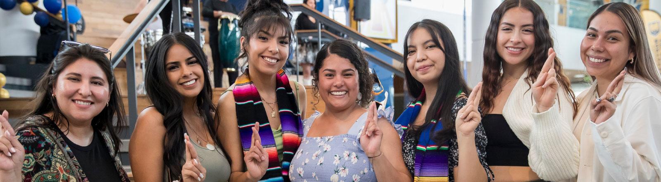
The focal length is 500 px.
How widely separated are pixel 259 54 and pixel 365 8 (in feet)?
19.1

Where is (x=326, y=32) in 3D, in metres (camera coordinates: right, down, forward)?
(-0.05, -0.64, 5.44)

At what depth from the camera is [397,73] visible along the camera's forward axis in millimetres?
5359

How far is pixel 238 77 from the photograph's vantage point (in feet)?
8.00

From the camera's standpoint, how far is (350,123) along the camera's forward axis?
6.97 feet

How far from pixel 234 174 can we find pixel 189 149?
16.1 inches

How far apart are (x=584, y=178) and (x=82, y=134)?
6.27 feet

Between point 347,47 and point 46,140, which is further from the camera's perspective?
point 347,47

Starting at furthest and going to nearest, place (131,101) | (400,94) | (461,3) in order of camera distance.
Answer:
(461,3) > (400,94) > (131,101)

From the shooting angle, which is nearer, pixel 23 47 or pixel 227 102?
pixel 227 102

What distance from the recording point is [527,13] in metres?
2.10

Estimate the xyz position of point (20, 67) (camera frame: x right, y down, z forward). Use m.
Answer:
(-2.34, -0.18, 3.74)

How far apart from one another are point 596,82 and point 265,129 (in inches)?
56.0

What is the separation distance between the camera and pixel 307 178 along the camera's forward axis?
2.02 m

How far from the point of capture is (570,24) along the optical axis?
7469 mm

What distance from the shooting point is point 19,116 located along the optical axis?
342 centimetres

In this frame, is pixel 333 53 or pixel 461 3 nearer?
pixel 333 53

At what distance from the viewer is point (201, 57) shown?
86.4 inches

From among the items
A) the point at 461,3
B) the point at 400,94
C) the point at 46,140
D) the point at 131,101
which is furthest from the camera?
the point at 461,3

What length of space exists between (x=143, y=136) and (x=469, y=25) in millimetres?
11313

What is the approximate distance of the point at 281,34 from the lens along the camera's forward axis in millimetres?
2354

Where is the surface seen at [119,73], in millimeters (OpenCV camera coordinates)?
(-2267, -193, 5332)

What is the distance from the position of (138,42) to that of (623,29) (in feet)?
21.3
